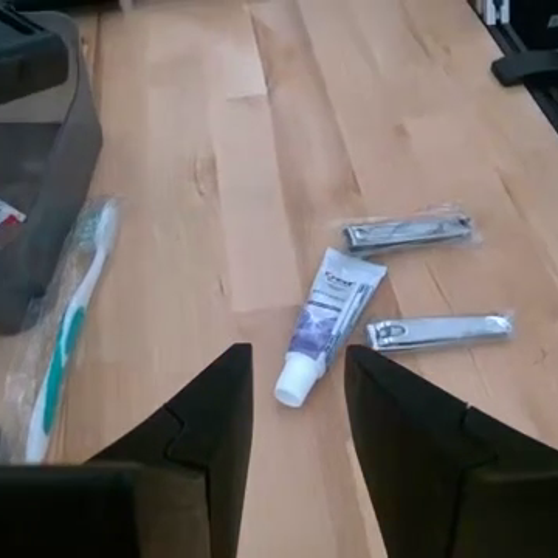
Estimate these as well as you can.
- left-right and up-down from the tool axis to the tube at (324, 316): Right 0.025 m, then down 0.050 m.
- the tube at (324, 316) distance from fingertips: 0.155 m.
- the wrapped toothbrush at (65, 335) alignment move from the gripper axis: Left 0.114 m, then down 0.064 m.
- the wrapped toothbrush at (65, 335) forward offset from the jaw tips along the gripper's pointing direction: 0.150 m.
